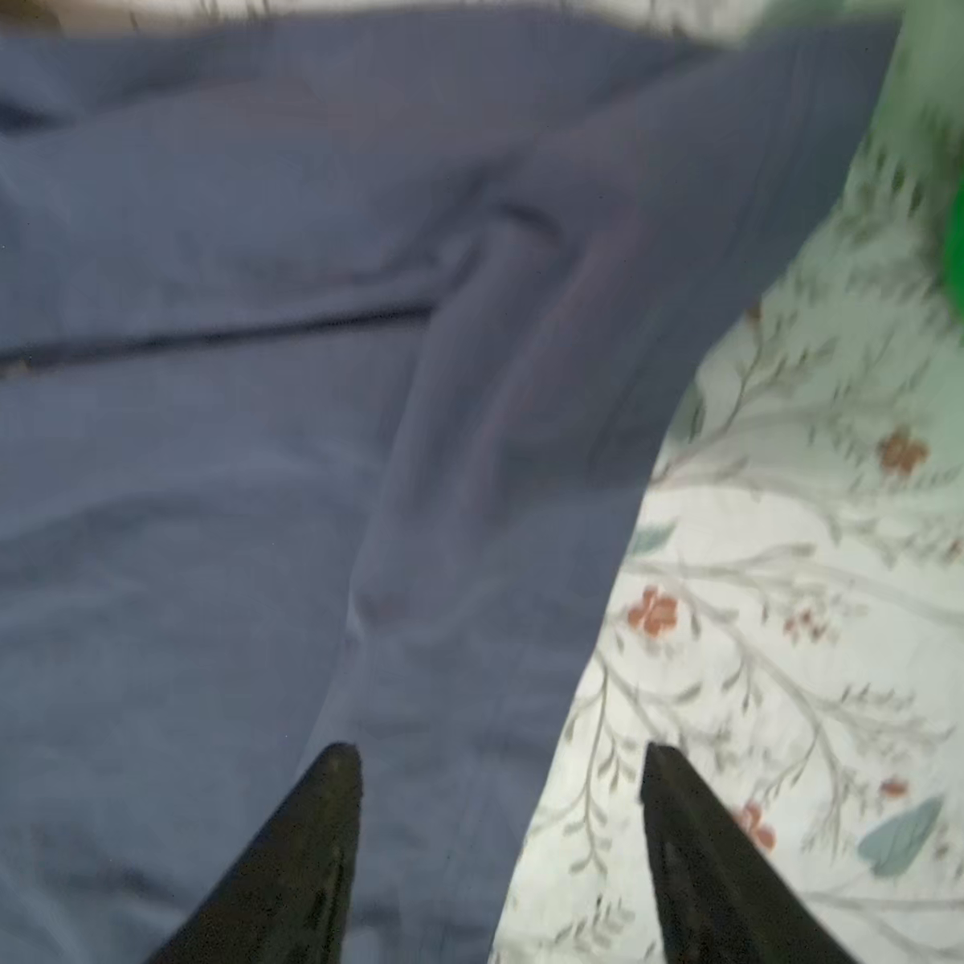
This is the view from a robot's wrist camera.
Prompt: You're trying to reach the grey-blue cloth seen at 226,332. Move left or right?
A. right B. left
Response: B

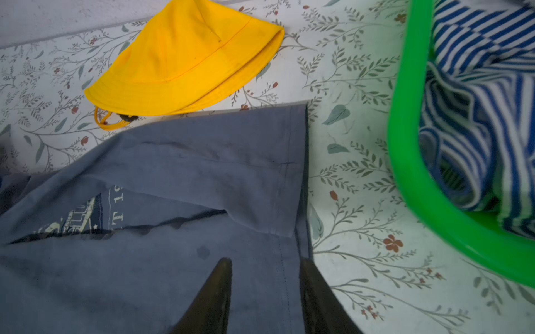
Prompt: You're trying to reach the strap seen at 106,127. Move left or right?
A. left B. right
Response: A

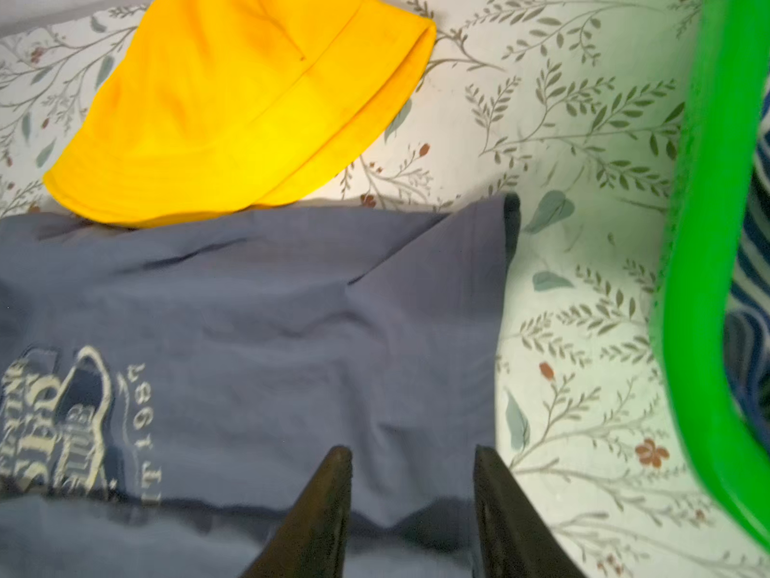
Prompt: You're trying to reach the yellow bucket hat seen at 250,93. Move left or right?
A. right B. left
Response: B

